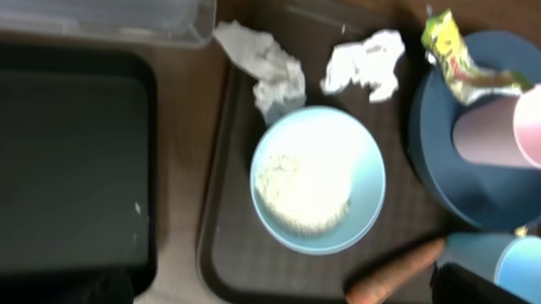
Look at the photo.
Seen from the camera, the spot at (58,154) lies at a depth of 27.2 centimetres.
The scene depth at the spot at (304,282) is 31.1 centimetres.
The estimated depth of the spot at (356,290) from the camera is 31.2 centimetres.
Between the spot at (87,92) and the spot at (531,211), the one lying at greater depth is the spot at (531,211).
The spot at (330,56) is at a depth of 33.7 centimetres.
